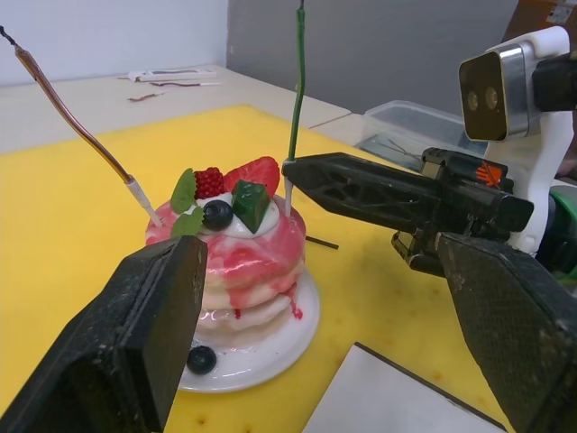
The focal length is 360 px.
Input: is pixel (284, 279) behind pixel (350, 261) depth-wise
True or false?
Output: False
Input: What distance separates pixel (388, 286) from the camera? Reply in plain English.
Output: The depth at pixel (388, 286) is 25.0 centimetres.
Input: please estimate depth for the short dark match at (321, 243)
Reply in plain English.
Output: In camera coordinates, the short dark match at (321, 243) has a depth of 27.8 centimetres.
Input: what is distance of pixel (364, 346) to the camera
Reply in plain English.
Output: The z-distance from the camera to pixel (364, 346) is 20.5 centimetres.
